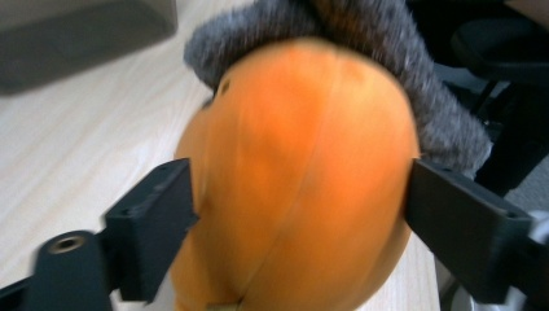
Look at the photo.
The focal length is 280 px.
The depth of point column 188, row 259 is 9.7 cm.
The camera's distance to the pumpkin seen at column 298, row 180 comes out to 7.7 cm.
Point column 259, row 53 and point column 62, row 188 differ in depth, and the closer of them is point column 259, row 53.
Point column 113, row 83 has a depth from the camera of 27.4 cm.
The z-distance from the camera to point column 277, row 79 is 9.0 cm.
